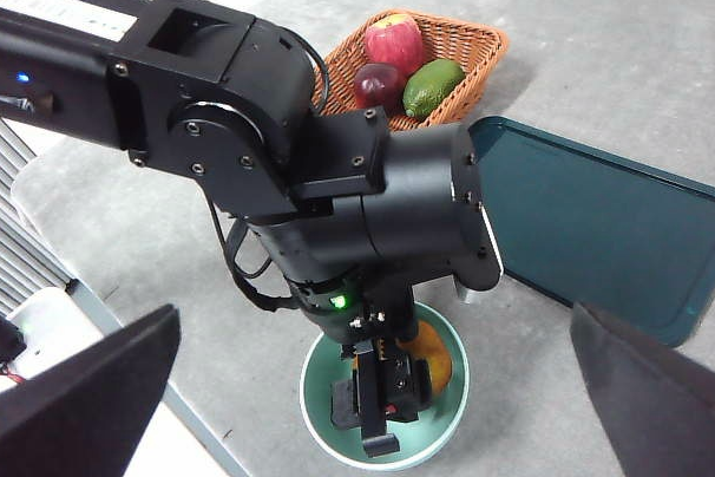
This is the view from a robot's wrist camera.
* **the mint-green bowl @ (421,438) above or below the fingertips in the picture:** below
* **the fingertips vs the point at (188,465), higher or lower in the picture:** higher
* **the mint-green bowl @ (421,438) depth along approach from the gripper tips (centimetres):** 17.7
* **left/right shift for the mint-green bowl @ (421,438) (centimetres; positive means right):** +3.1
